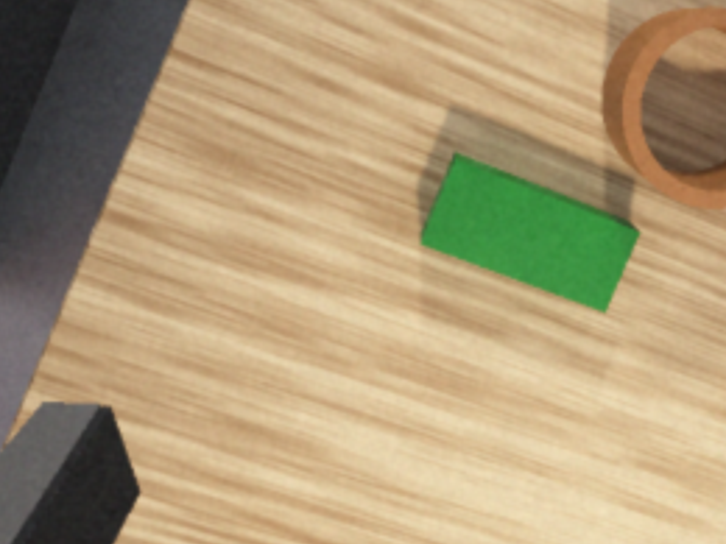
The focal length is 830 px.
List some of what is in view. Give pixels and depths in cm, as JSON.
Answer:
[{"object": "block", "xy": [529, 232], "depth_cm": 39.6}]

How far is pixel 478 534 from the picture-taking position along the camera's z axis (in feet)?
1.542

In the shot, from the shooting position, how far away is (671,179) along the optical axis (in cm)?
35.7

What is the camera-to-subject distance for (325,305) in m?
0.439

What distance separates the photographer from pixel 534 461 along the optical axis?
1.495 feet

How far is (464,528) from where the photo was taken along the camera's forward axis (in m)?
0.470
